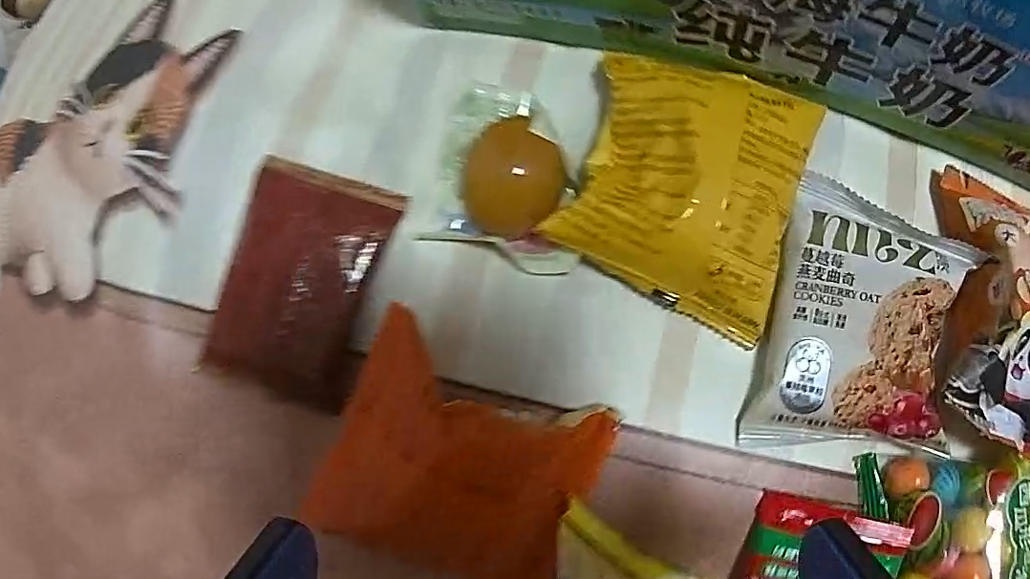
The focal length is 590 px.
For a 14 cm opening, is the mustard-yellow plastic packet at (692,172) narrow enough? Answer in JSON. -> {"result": true}
